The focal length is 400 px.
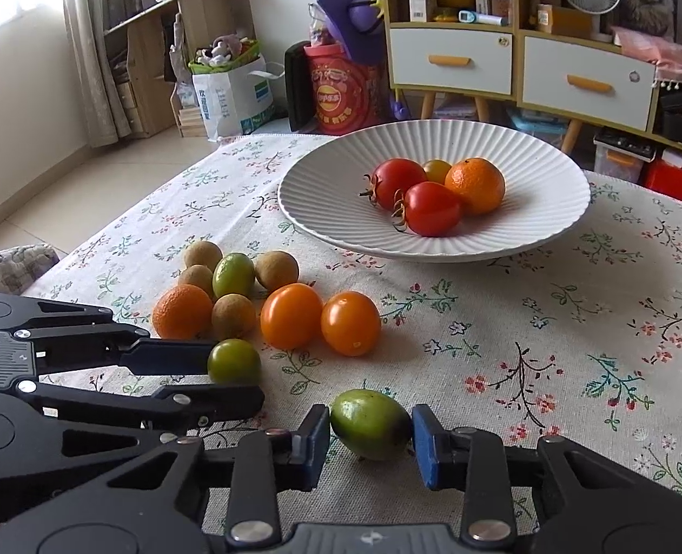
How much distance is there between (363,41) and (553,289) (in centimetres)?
119.5

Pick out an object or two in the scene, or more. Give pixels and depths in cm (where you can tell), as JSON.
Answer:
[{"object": "dark green tomato", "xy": [233, 361], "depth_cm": 18.0}, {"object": "green oval fruit", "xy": [370, 423], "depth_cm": 13.1}, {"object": "white ribbed plate", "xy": [535, 222]}]

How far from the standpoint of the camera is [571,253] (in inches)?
9.39

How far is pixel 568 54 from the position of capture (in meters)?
0.789

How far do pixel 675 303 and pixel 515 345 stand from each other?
126 millimetres

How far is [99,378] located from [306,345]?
0.444 feet

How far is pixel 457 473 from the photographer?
0.296ft

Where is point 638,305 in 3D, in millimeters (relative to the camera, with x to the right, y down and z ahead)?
(178, 12, 194)

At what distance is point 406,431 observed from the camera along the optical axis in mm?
134

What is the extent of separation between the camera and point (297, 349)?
207 mm

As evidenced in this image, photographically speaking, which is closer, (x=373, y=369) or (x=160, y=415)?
(x=160, y=415)

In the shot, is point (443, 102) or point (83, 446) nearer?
point (83, 446)

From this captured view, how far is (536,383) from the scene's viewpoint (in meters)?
0.169

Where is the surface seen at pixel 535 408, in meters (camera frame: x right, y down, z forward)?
(0.087, 0.058, 0.159)

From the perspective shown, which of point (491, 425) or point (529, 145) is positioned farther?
point (529, 145)

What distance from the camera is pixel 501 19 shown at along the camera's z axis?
85.0cm

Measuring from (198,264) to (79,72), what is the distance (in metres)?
2.220

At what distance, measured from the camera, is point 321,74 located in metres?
1.252
